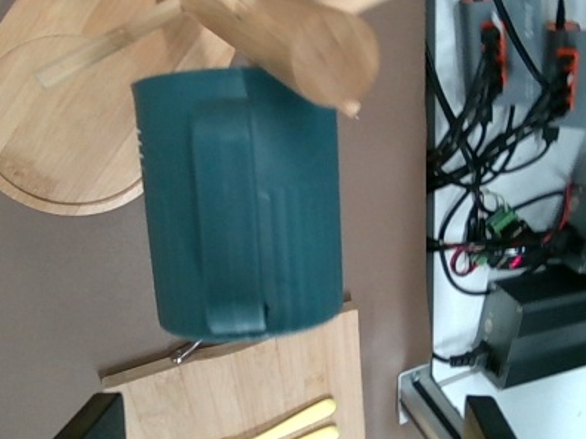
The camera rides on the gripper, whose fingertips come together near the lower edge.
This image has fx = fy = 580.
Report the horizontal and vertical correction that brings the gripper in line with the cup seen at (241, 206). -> 1.8 cm to the left, then 6.2 cm up
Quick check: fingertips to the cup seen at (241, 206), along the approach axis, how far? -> 2.5 cm
